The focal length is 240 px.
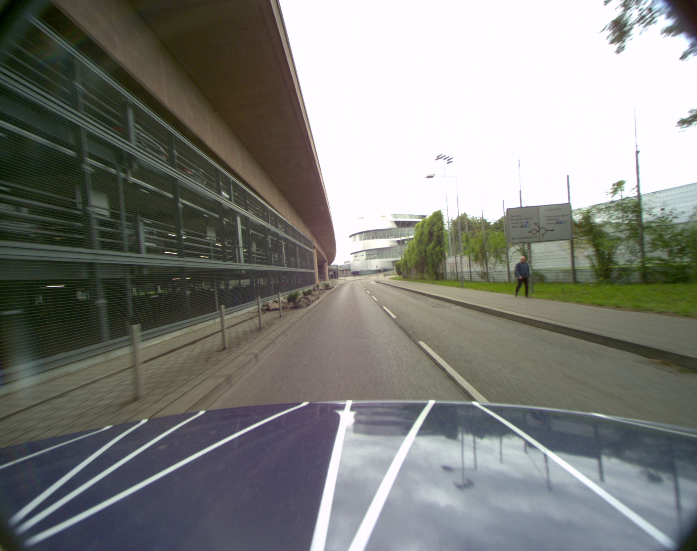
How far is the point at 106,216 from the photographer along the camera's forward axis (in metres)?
5.04

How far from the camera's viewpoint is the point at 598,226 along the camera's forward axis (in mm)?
12402

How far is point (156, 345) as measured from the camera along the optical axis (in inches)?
238

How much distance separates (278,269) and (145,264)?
10.4 metres

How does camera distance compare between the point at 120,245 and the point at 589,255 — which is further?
the point at 589,255

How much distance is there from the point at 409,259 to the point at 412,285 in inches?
603

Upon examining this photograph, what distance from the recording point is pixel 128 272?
560 centimetres

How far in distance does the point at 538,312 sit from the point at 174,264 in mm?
11092

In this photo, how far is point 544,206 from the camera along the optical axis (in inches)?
465

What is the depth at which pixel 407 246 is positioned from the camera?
137 feet

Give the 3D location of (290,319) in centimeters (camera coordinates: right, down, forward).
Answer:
(-220, 152, 910)

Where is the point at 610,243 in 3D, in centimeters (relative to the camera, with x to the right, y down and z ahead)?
(1189, -157, 1117)

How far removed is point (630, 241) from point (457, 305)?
348 inches

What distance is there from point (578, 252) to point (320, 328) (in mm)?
14654

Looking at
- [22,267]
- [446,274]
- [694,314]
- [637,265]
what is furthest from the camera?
[446,274]

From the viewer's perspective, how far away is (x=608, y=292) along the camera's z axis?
9543 mm

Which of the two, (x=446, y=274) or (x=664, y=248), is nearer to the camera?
(x=664, y=248)

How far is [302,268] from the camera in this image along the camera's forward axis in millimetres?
24117

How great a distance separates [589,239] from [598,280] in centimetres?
217

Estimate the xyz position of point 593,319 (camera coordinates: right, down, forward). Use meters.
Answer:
(6.40, 1.08, 6.44)

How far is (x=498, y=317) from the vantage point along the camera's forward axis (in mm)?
7873

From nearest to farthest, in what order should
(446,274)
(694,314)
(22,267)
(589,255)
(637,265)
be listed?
(22,267) < (694,314) < (637,265) < (589,255) < (446,274)

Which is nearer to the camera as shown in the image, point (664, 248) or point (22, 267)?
point (22, 267)
